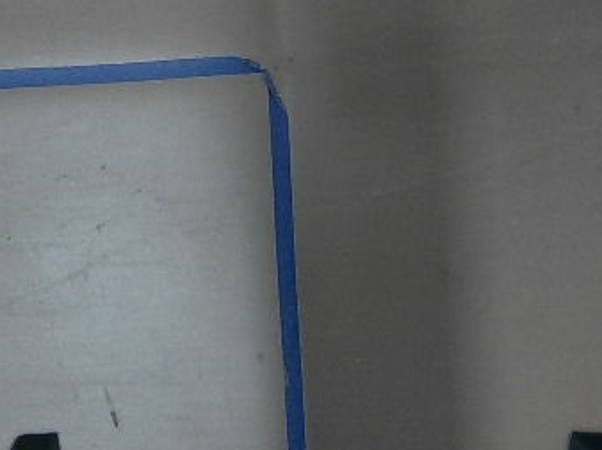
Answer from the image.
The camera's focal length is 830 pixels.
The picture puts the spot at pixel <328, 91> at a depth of 43.8 cm.
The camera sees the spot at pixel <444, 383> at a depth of 48.0 cm.
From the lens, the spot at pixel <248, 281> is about 46.0 cm away.
